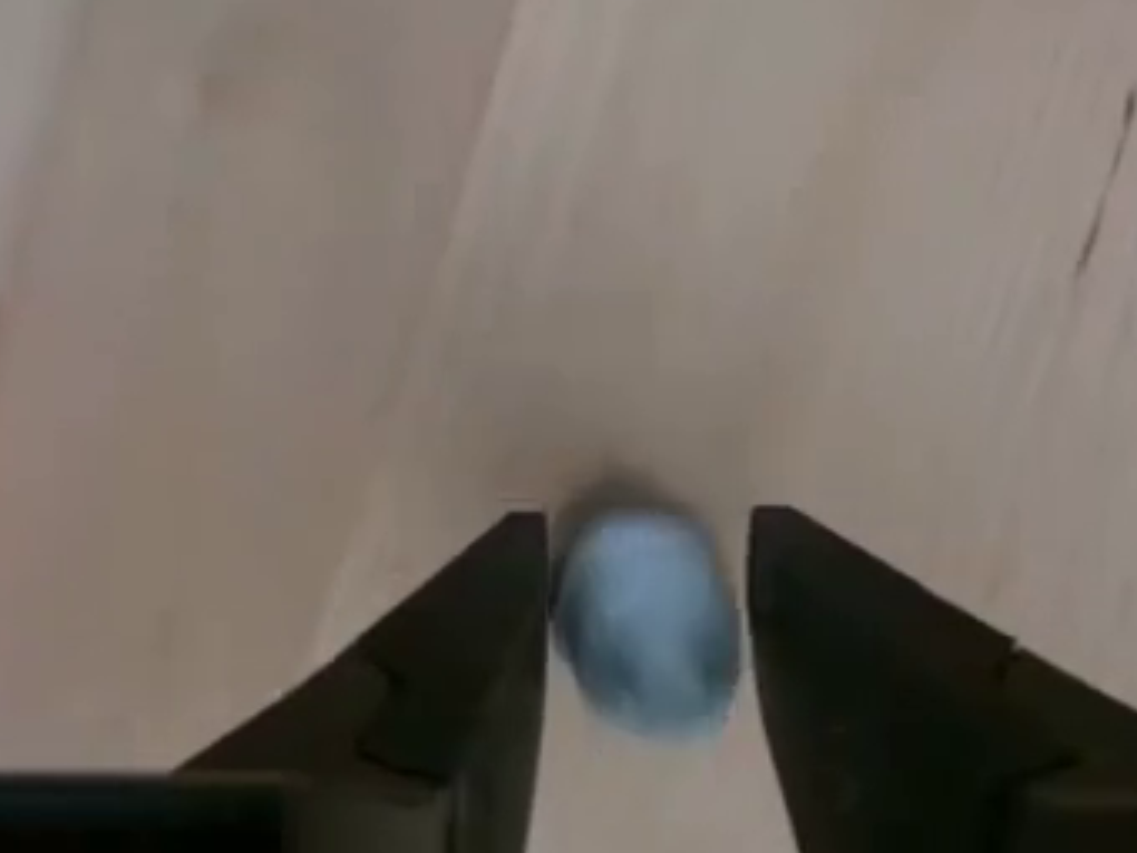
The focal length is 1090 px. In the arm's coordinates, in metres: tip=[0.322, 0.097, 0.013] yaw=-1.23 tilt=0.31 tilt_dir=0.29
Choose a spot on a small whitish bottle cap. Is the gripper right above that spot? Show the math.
Small whitish bottle cap: pixel (643, 613)
Where the gripper would land: (654, 546)
Gap right in the picture: about -0.002 m
Gap up in the picture: about -0.006 m
Picture right, in the arm's axes = (cos(yaw), sin(yaw)) = (cos(-1.23), sin(-1.23)) = (0.334, -0.942)
Picture up, in the arm's axes = (-sin(yaw), cos(yaw)) = (0.942, 0.334)
Move = gap right * picture right + gap up * picture up = -0.002 * (0.334, -0.942) + (-0.006) * (0.942, 0.334) = (-0.006, 0.000) m
New position = tip + move = (0.322, 0.097) + (-0.006, 0.000) = (0.316, 0.097) m
Length of the move = sqrt((-0.006)^2 + 0.000^2) = 0.006 m
Lined up (within 0.02 m)? 0.006 < 0.02, so yes
